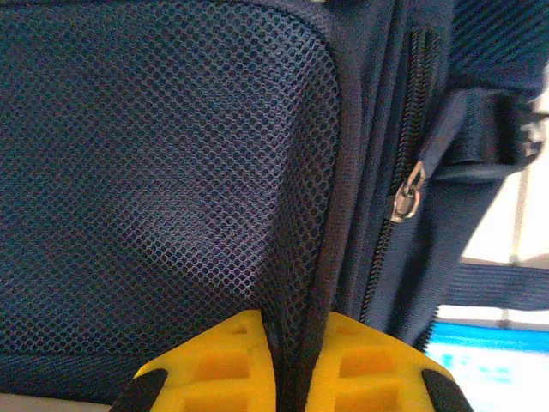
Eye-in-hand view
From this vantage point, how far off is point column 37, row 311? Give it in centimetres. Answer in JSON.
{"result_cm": 10.0}
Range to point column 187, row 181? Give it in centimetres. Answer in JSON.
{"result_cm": 9.3}
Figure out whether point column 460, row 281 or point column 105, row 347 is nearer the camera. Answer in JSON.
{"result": "point column 105, row 347"}
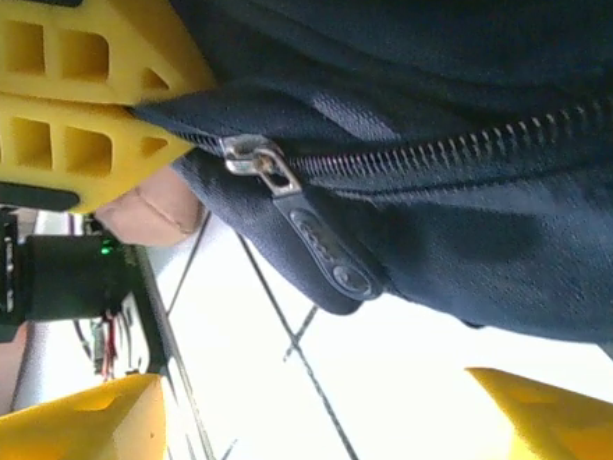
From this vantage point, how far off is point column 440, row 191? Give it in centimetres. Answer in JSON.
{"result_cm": 9.7}
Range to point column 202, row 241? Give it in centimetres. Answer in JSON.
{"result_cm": 30.8}
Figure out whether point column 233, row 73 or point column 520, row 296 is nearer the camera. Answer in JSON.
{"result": "point column 520, row 296"}
